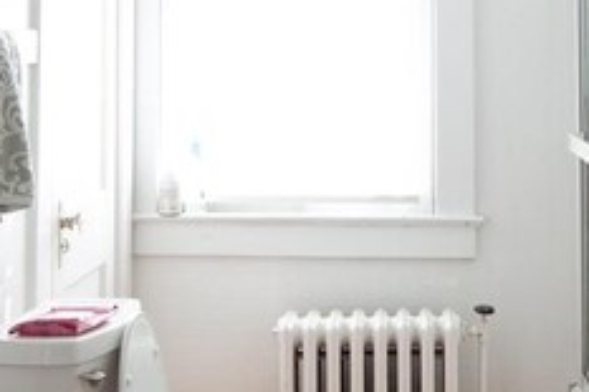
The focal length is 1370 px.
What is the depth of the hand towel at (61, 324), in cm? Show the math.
Endpoints: (10, 326), (110, 321)
True size ≈ 19.3 cm
Size in the image = √((110 − 10)² + (326 − 321)²) = 100 px
Distance from the camera = focal length × true size ÷ size in the image = 1370 × 19.3 ÷ 100 = 264.4 cm
